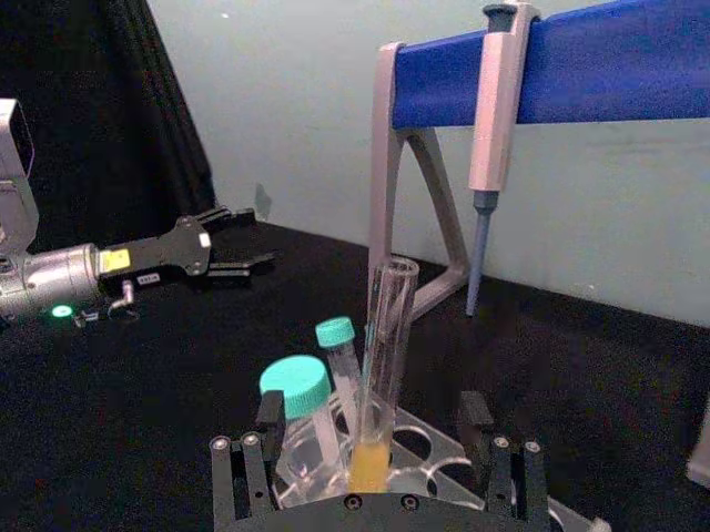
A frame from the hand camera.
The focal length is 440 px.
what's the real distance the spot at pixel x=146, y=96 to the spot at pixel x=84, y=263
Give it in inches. Approximately 26 in
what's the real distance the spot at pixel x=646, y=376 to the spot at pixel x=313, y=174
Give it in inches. Approximately 21 in
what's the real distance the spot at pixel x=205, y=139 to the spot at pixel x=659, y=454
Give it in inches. Approximately 37 in
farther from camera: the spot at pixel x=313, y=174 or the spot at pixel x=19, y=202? The spot at pixel x=313, y=174
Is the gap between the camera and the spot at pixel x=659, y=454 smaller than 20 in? Yes
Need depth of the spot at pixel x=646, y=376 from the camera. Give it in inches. Approximately 13 in
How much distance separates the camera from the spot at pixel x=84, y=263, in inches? Approximately 14 in
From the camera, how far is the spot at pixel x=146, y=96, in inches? Approximately 35 in
